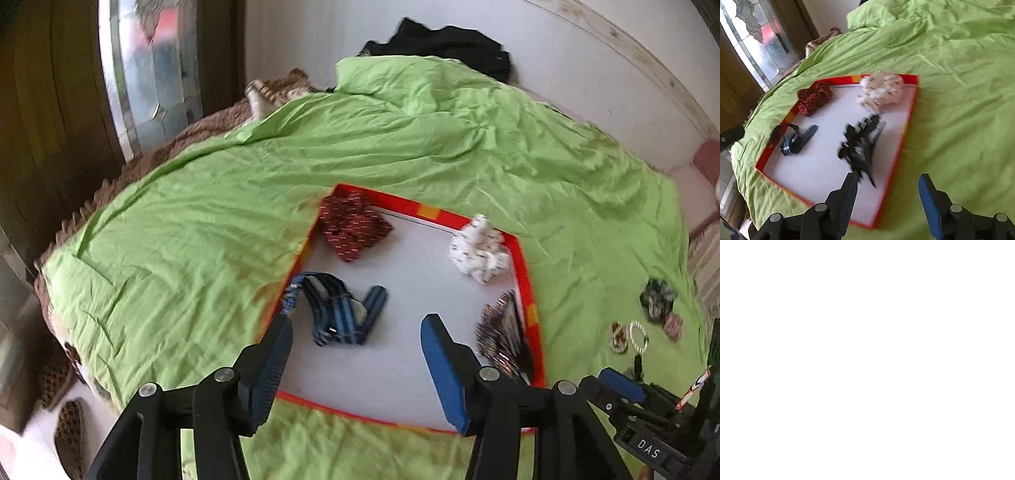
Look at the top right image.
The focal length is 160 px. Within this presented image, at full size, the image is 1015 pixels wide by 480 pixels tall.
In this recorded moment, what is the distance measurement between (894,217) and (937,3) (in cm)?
58.2

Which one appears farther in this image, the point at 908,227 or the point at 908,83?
the point at 908,83

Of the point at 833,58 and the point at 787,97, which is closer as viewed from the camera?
the point at 787,97

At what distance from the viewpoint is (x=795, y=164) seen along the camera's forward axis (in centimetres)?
26.0

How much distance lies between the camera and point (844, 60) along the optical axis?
1.621 ft

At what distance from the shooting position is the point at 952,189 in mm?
154

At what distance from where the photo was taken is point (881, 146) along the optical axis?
0.230 metres

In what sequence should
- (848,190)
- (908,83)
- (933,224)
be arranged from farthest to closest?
(908,83) > (848,190) > (933,224)

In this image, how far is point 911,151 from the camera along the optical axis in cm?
21.0

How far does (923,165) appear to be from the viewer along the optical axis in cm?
19.1

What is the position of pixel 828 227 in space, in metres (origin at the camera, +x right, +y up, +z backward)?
(-0.021, -0.052, -0.065)

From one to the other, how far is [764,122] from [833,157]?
1.006 ft

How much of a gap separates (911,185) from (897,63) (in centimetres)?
31.1

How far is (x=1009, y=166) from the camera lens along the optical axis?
0.139m

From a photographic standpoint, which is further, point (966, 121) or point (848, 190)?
point (966, 121)

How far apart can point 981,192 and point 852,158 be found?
6.52 inches

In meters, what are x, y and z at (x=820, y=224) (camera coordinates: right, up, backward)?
(-0.025, -0.051, -0.065)

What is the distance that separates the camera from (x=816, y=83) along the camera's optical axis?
39.6 centimetres

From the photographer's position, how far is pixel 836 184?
0.209 m

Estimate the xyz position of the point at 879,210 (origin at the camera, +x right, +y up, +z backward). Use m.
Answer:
(0.011, -0.099, -0.156)

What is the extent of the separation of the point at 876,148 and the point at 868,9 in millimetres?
590

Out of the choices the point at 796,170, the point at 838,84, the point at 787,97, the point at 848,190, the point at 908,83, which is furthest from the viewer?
the point at 787,97

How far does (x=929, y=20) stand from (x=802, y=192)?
0.573 m
